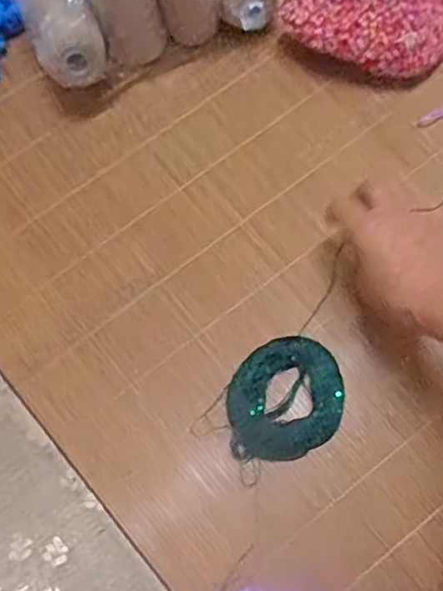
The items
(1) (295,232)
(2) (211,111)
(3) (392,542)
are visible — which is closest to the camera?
(3) (392,542)

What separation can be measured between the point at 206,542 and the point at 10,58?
0.496 metres

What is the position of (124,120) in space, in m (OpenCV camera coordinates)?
(-0.087, -0.158, 0.645)

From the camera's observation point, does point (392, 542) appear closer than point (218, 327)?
Yes

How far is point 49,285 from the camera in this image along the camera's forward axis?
0.591 meters

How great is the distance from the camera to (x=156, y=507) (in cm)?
50.6

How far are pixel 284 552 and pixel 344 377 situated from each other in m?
0.154

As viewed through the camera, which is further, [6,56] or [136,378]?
[6,56]

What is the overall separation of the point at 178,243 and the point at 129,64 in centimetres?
17.8

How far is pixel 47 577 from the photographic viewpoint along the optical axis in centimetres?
49.3

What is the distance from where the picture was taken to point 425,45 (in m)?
0.602

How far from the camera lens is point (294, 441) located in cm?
51.1

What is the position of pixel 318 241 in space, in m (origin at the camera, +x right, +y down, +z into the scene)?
(0.088, -0.045, 0.575)

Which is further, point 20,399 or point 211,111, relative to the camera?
point 211,111

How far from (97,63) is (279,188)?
18.8 centimetres

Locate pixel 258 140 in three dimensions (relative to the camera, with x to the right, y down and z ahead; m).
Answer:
(0.038, -0.141, 0.626)

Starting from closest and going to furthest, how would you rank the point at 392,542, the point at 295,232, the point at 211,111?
the point at 392,542 < the point at 295,232 < the point at 211,111

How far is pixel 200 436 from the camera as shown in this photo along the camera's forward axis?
52.0 centimetres

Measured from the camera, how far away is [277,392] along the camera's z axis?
0.523 metres

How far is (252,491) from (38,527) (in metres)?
0.175

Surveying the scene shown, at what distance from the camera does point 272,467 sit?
0.506 metres

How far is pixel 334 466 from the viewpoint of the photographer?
50.4 centimetres

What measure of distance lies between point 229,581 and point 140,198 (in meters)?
0.349
